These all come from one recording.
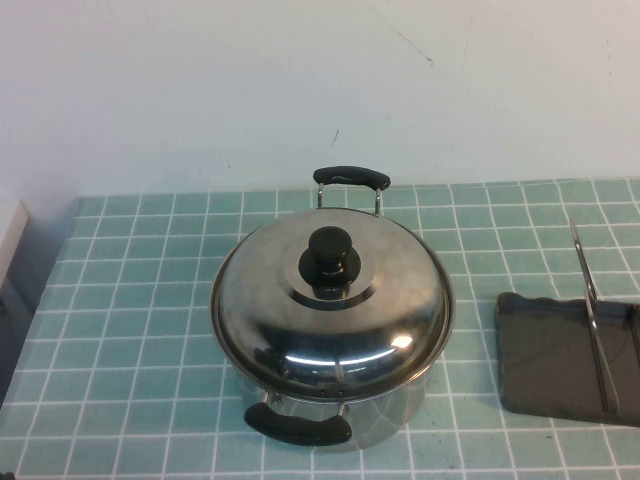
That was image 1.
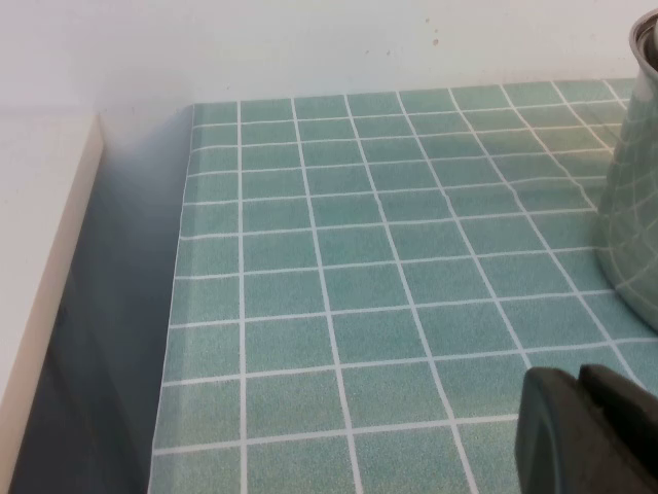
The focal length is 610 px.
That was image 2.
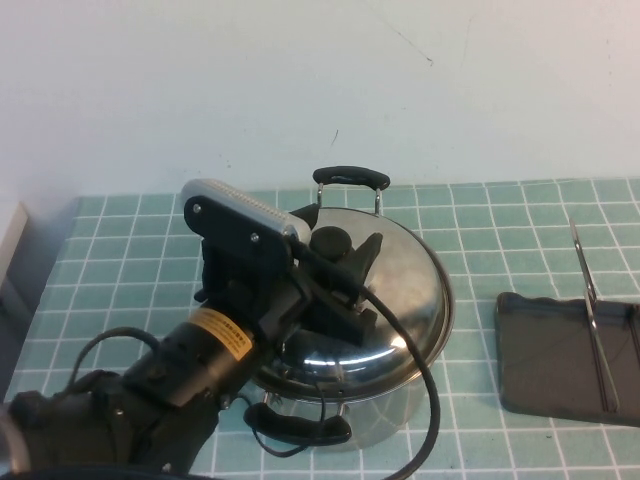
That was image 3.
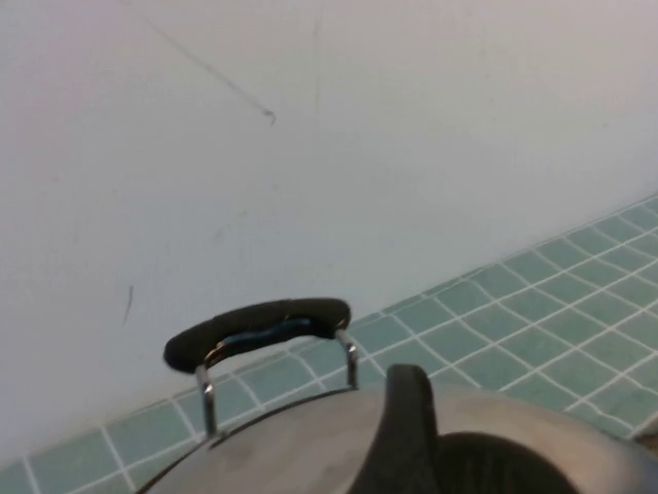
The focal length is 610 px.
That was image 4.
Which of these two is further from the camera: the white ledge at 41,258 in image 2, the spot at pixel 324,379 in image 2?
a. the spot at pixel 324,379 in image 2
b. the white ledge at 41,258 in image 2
b
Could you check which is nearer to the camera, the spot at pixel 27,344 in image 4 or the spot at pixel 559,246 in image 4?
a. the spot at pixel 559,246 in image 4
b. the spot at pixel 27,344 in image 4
b
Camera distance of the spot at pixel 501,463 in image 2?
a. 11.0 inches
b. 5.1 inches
a
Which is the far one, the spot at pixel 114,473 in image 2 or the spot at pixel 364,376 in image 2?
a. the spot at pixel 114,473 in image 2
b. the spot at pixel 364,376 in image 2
a
